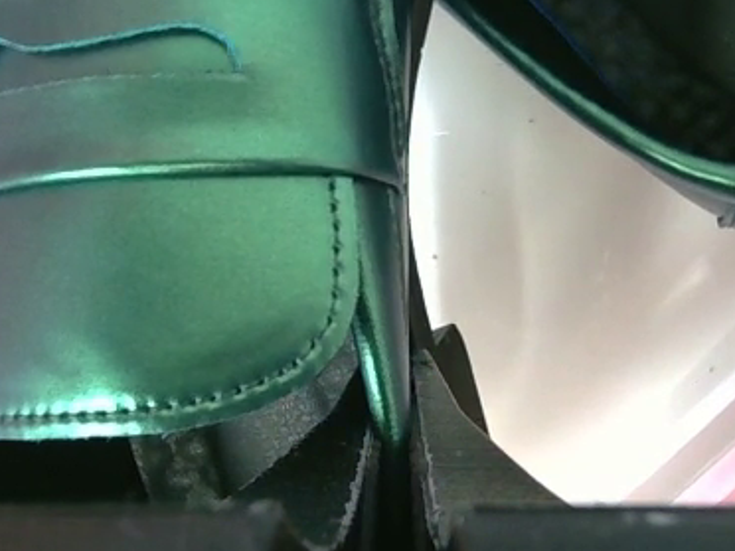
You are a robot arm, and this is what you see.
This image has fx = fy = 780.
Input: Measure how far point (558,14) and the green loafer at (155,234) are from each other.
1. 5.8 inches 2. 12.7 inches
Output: 1
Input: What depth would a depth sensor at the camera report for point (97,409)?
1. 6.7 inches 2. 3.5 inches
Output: 2
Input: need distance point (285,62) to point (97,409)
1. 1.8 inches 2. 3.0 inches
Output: 1
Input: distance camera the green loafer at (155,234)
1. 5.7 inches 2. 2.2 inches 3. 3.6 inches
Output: 3
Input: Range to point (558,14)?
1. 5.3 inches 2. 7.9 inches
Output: 2
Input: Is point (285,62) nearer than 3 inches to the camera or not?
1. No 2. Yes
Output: 1
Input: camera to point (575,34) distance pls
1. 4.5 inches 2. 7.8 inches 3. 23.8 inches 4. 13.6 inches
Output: 2
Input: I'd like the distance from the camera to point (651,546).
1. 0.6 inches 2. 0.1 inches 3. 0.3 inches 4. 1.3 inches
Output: 4
